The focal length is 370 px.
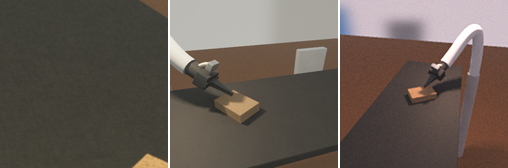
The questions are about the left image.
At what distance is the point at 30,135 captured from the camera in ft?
0.928

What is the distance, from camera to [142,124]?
11.94 inches

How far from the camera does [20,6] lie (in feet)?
1.872

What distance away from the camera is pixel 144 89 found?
0.361 m

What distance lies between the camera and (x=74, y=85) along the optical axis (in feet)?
1.180

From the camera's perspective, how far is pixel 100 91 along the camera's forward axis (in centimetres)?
35.1

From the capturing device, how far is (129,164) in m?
0.255
